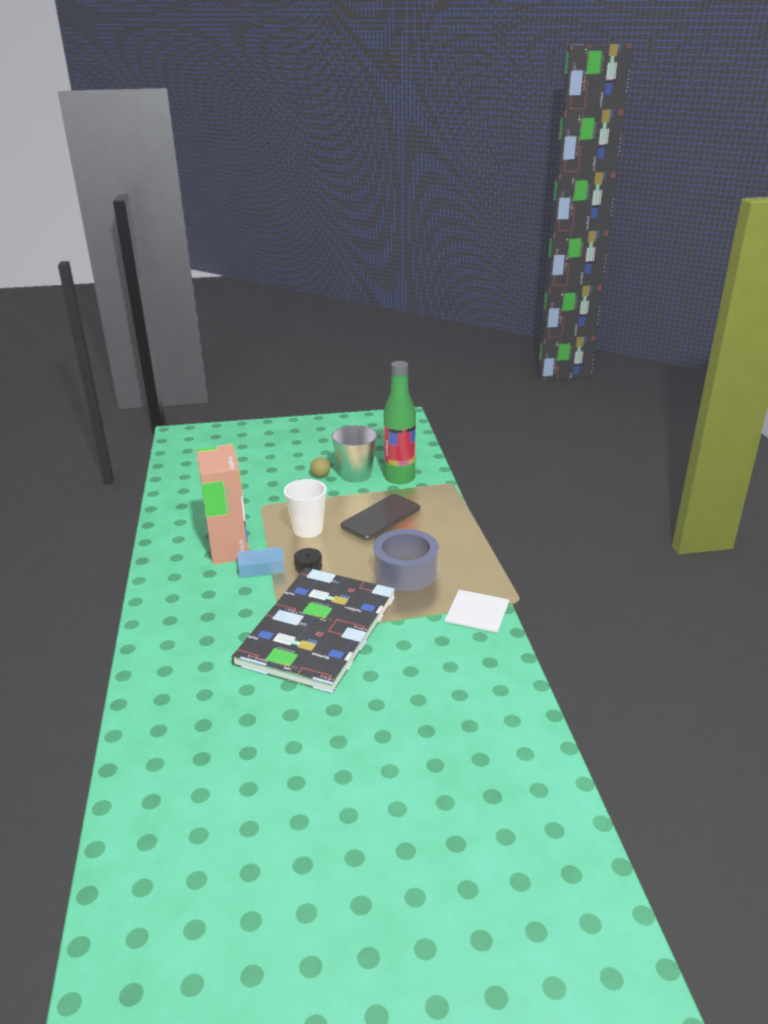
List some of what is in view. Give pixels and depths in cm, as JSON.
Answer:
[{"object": "cup", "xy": [306, 509], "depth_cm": 140.6}]

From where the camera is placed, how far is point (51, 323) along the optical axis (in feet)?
15.801

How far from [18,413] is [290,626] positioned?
119.10 inches

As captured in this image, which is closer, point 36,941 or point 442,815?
point 442,815

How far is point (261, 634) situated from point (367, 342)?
346.4cm

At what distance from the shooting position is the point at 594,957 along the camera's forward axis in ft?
2.665

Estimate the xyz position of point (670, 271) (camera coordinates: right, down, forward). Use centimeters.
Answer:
(136.0, -114.2, 399.3)

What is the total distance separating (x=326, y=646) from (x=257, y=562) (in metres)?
0.232

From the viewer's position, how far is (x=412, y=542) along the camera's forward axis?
53.95 inches

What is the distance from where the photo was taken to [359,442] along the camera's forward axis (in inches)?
64.54

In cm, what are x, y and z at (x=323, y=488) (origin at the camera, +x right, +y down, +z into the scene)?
(-10.3, -4.0, 143.5)

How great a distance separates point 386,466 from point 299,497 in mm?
215

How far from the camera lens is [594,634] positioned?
2.423 meters

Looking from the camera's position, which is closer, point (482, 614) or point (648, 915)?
point (648, 915)

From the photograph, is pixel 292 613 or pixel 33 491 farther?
pixel 33 491

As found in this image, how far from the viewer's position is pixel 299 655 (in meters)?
1.161

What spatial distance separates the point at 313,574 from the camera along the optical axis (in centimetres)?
132.4

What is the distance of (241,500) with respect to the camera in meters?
1.336
